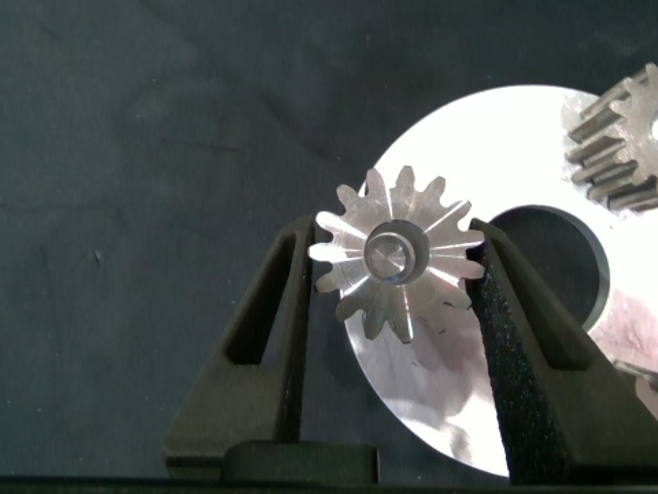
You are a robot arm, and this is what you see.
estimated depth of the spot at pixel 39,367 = 17.2 cm.
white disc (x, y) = 627,316
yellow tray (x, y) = No yellow tray in view.
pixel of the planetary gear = 396,258
